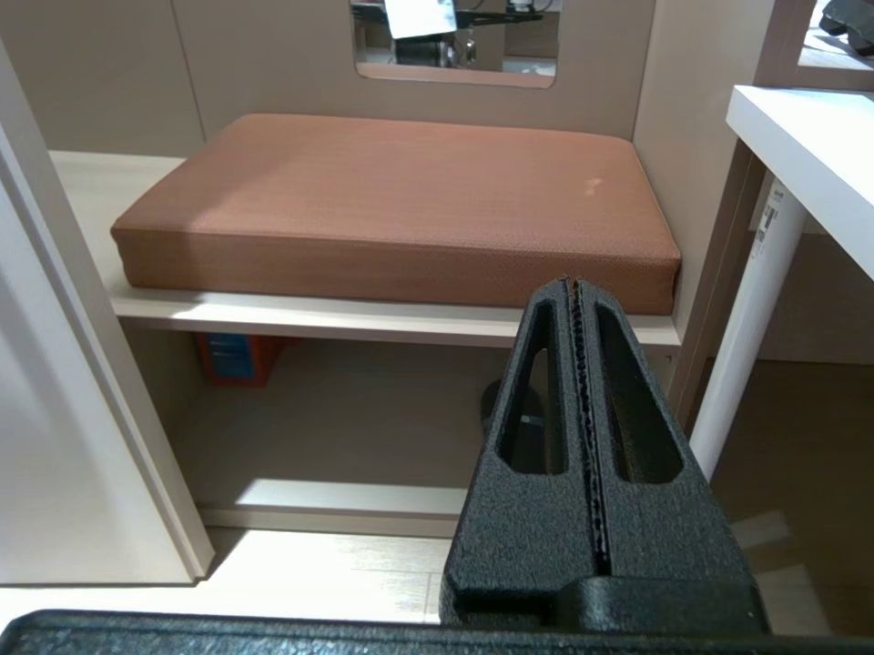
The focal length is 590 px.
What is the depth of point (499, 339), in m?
0.694
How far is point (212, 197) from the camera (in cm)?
73.4
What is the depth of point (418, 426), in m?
1.035
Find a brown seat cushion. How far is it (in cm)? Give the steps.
Location: (334, 207)
Edge pixels: (142, 197), (666, 225)
Span in pixels = √((666 − 142)² + (225 − 197)²) = 525 px
Physical span ≈ 65.3 cm
Distance = focal length × physical span / span in pixels = 590 × 65.3 / 525 = 73.4 cm
